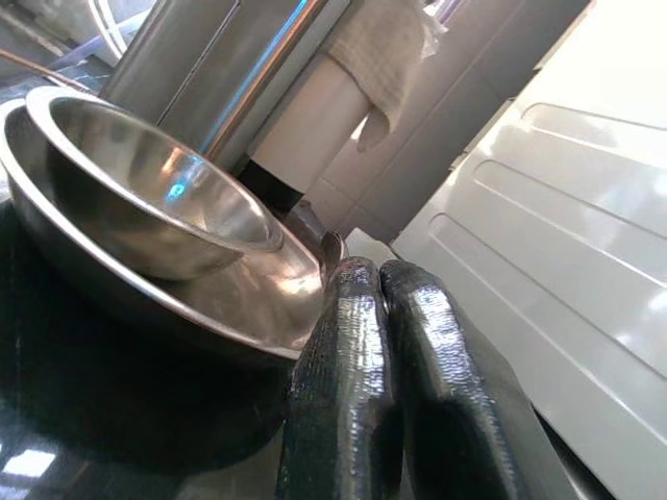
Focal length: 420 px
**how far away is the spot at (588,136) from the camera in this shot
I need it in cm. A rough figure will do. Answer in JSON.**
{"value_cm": 42}

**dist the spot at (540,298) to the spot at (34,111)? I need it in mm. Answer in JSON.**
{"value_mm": 392}

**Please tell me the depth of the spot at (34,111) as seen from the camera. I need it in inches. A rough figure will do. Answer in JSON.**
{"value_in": 6}

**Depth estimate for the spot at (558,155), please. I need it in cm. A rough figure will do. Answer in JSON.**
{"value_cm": 44}

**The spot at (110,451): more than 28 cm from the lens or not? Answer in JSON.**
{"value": false}

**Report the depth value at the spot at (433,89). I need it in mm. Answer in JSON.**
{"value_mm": 658}

